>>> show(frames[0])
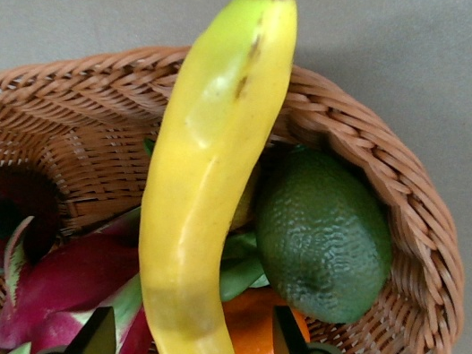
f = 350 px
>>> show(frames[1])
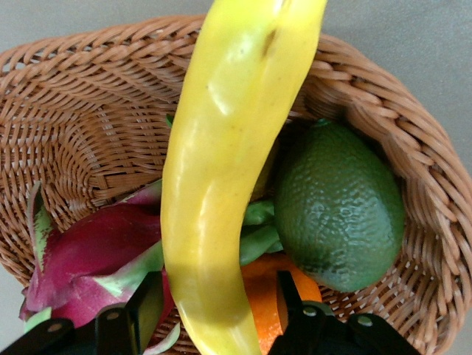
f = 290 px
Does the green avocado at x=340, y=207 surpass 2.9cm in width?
Yes
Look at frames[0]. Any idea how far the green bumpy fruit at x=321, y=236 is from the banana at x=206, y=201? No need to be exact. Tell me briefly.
About 5cm, straight-line.
